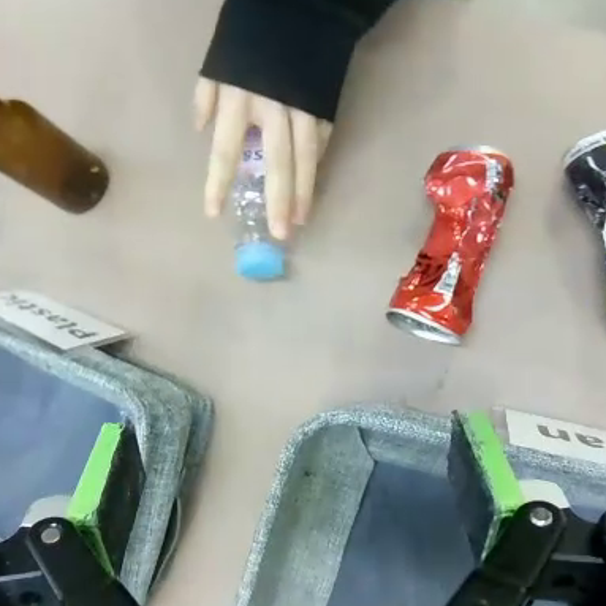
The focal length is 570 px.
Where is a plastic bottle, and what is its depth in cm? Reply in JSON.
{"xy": [252, 223], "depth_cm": 41.1}
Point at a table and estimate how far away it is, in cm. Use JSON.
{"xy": [518, 65], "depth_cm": 39.5}
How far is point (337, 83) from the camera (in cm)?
35.0
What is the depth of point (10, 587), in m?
0.084
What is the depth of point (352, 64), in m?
0.431
